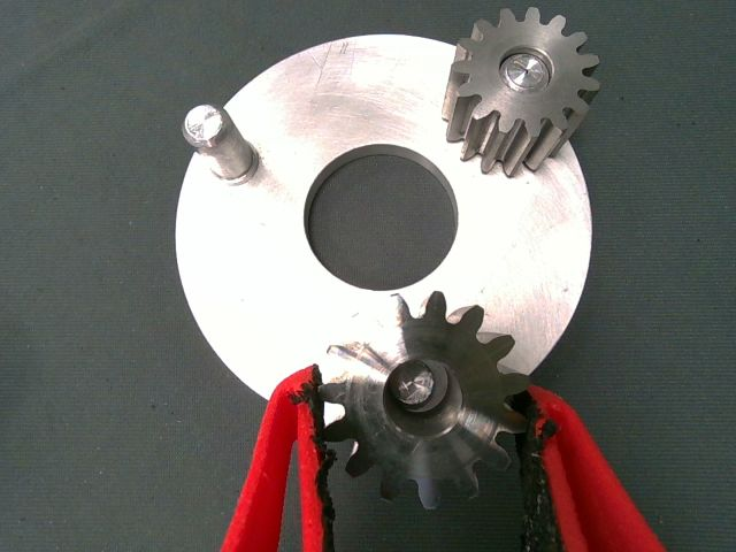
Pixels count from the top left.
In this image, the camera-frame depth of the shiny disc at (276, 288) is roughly 0.142 m.
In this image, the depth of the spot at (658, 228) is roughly 0.151 m.
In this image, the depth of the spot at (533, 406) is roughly 0.085 m.
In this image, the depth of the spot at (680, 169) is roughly 0.155 m.
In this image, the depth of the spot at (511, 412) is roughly 0.084 m.
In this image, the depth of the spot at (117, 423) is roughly 0.142 m.
